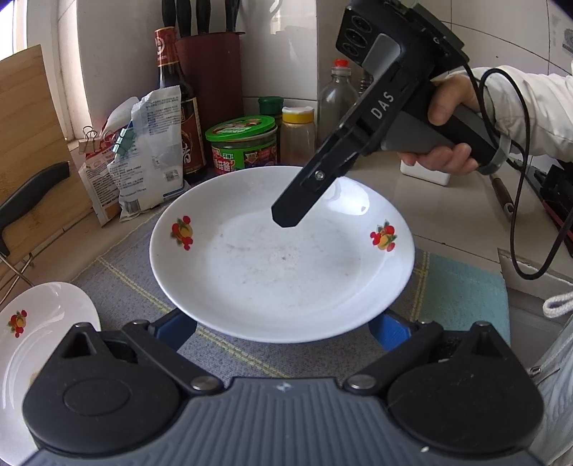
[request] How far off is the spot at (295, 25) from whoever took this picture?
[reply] Its depth is about 31.2 centimeters.
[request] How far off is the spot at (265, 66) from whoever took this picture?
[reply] Its depth is about 37.9 centimeters.
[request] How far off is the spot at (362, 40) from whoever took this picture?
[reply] Its depth is about 16.2 centimeters.
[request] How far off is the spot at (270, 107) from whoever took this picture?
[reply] Its depth is about 37.4 centimeters.
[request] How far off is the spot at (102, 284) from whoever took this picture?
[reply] Its depth is about 22.5 centimeters.
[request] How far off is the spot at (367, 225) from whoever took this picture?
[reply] Its depth is about 19.0 centimeters.
